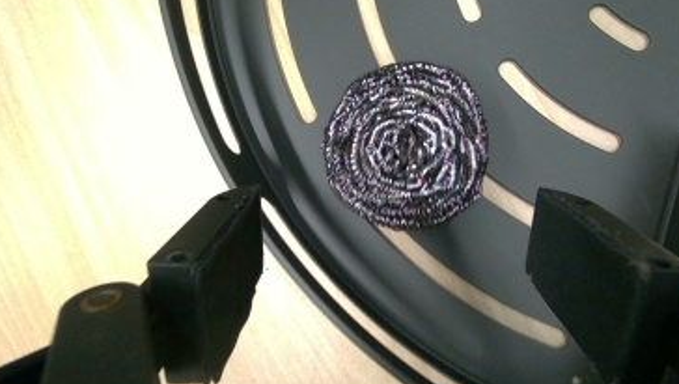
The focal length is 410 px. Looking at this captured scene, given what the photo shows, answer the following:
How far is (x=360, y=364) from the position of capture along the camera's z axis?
0.176 meters

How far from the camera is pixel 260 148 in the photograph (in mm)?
180

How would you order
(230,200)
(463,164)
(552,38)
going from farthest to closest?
(552,38) > (463,164) > (230,200)

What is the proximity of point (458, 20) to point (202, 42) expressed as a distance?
0.109 m

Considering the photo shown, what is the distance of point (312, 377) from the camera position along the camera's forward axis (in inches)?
7.10

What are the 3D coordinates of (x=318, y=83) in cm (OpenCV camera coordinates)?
(-0.9, -4.8, 17.6)

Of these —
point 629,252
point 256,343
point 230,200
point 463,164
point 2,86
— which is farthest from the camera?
point 2,86

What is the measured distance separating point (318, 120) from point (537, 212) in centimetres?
10.5

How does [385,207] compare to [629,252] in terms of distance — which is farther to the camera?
[385,207]

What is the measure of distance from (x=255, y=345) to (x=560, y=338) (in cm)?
13.0

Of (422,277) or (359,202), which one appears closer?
(359,202)

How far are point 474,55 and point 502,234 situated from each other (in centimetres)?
7.5

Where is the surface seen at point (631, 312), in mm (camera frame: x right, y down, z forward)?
(48, 20, 65)

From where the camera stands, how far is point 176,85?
18.9cm

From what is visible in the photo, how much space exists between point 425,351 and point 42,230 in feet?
0.628

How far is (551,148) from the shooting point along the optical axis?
159 mm

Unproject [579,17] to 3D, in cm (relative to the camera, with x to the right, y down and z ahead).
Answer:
(9.6, -7.0, 15.5)

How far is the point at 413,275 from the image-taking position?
0.171 metres

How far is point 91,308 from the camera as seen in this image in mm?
64

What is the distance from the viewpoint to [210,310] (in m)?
0.072

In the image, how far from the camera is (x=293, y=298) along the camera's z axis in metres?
0.181

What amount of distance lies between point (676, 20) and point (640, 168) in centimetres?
5.8

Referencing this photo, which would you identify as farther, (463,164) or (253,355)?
(253,355)
